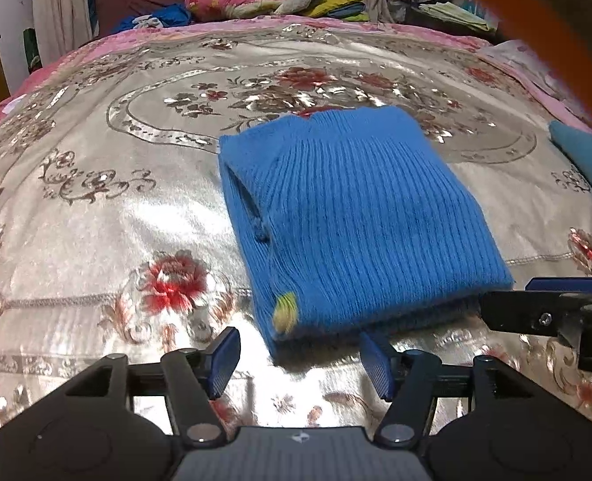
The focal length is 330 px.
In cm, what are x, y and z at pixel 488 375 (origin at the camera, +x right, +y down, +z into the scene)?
(5.5, 3.8, 7.7)

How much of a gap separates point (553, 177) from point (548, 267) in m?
0.195

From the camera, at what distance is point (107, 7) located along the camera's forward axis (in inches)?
58.84

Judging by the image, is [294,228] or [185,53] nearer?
[294,228]

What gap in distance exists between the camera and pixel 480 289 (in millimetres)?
178

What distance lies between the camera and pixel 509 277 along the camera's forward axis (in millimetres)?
181

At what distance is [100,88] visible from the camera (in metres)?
0.510

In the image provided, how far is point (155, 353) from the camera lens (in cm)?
17.9

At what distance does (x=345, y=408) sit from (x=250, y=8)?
1750mm

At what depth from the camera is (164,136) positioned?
0.337 m

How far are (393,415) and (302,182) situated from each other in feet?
0.532

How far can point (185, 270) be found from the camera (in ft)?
0.720

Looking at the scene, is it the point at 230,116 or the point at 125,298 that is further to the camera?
the point at 230,116

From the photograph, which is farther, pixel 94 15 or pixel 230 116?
pixel 94 15

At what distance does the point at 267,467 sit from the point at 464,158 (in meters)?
0.389

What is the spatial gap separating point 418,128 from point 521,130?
0.323 metres

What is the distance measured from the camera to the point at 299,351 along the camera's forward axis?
183 millimetres

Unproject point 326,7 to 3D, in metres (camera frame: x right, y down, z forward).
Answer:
(0.160, -1.263, 1.453)

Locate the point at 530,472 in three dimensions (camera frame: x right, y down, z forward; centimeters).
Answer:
(4.2, 4.1, 3.7)

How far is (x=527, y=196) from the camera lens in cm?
30.6

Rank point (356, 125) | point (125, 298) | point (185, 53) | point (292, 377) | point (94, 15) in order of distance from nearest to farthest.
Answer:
point (292, 377)
point (125, 298)
point (356, 125)
point (185, 53)
point (94, 15)

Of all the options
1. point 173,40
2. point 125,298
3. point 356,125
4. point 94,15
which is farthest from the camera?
point 94,15

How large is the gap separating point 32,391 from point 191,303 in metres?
0.134
